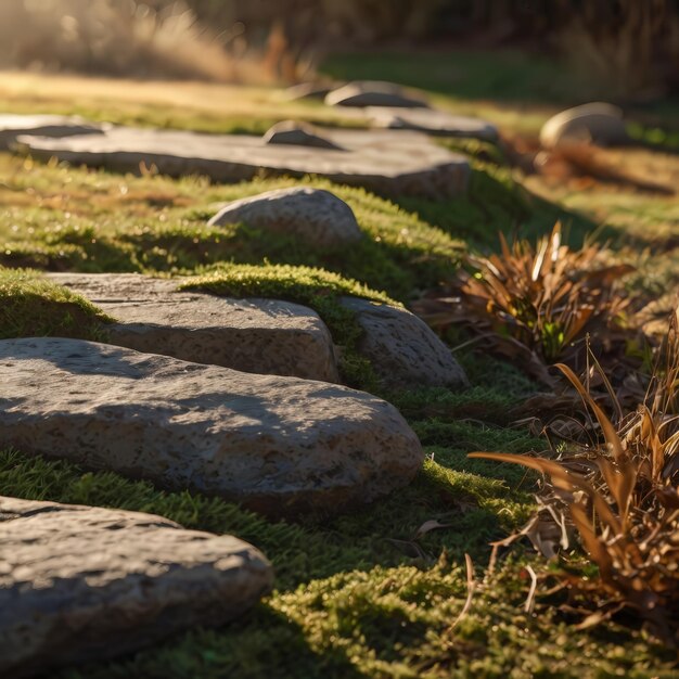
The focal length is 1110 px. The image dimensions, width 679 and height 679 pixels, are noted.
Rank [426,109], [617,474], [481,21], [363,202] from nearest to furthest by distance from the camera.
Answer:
[617,474] < [363,202] < [426,109] < [481,21]

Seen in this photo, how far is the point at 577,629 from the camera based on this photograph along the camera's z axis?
2.82 m

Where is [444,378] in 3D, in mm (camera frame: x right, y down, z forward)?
(453, 167, 4816)

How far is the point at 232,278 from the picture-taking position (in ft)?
15.8

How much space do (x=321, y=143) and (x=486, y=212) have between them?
1.49 metres

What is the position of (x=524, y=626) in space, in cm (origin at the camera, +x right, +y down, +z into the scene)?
(48, 74, 286)

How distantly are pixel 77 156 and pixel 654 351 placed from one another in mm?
4487

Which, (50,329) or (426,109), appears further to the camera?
(426,109)

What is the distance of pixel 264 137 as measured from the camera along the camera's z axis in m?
9.12

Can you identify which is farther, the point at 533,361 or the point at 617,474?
the point at 533,361

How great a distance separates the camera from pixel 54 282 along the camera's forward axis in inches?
183

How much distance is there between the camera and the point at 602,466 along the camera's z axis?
309 cm

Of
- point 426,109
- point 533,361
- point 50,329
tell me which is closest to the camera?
point 50,329

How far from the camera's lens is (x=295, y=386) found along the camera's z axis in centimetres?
363

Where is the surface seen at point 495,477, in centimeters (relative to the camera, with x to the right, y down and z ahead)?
(54, 48, 382)

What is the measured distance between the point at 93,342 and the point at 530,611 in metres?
1.92

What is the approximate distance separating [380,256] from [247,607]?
11.1ft

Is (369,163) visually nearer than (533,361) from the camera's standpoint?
No

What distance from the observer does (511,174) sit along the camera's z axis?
978 cm

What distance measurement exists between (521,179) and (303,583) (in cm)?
807

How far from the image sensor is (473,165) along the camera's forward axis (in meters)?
9.08

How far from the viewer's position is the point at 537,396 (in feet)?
15.2

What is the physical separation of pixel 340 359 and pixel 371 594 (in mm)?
1761
